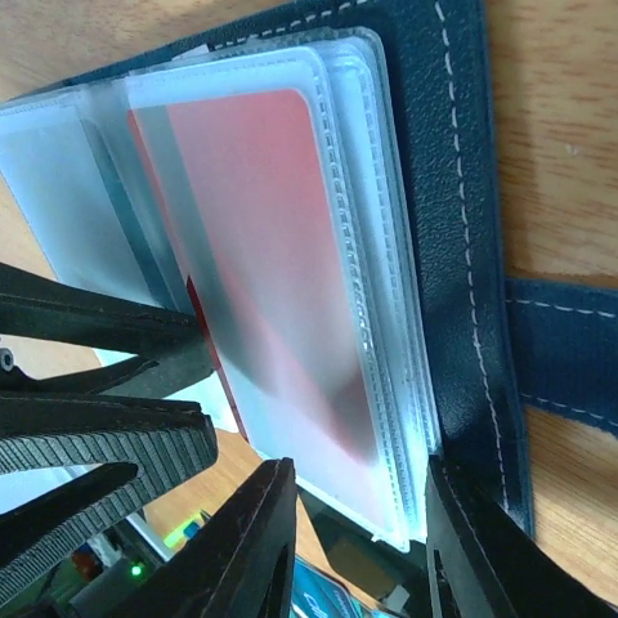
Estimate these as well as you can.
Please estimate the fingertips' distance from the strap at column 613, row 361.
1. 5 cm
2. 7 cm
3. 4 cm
1. 5 cm
